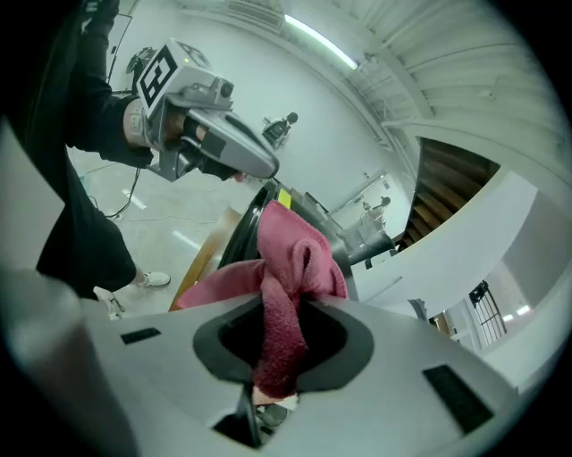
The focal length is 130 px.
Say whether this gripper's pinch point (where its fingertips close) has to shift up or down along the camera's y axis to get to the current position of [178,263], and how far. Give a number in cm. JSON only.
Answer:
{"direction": "down", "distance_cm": 34.6}

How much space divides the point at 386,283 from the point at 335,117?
10.597 feet

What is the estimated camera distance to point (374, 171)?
9.730 ft

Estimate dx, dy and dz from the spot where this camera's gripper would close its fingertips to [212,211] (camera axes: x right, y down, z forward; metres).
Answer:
(-1.011, -0.245, 1.685)

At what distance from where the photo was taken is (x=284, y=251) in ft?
0.34

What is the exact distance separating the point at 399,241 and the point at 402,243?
0.304 ft

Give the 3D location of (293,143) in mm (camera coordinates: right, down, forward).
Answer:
(232, -1909, 2881)

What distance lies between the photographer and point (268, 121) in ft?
8.68

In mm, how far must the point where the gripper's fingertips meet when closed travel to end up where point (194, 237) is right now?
1673

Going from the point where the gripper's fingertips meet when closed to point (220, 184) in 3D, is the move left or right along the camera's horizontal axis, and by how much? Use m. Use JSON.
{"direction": "left", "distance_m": 1.097}

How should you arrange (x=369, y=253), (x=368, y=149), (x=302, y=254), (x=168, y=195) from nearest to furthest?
(x=302, y=254)
(x=168, y=195)
(x=369, y=253)
(x=368, y=149)

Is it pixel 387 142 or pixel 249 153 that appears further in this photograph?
pixel 387 142

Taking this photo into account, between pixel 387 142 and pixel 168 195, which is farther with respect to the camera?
pixel 387 142

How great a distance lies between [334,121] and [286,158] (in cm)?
141.0

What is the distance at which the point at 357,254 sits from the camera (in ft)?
7.28

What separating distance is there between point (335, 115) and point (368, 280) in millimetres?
3217

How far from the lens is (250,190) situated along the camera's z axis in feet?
8.47

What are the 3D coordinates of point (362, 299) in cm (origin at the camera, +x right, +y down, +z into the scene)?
(77.7, 74.1, 112.3)

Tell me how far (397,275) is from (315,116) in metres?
3.23

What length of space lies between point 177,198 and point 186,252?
0.80 meters

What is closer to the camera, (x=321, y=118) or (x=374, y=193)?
(x=321, y=118)

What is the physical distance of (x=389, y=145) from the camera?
7.245ft

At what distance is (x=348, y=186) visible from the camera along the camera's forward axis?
331.7cm

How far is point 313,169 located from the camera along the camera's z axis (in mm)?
3190

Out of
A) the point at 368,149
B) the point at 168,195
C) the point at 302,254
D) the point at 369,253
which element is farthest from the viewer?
the point at 368,149

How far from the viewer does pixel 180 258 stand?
46.84 inches

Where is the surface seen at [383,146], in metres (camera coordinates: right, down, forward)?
(2.334, -1.816, 2.463)
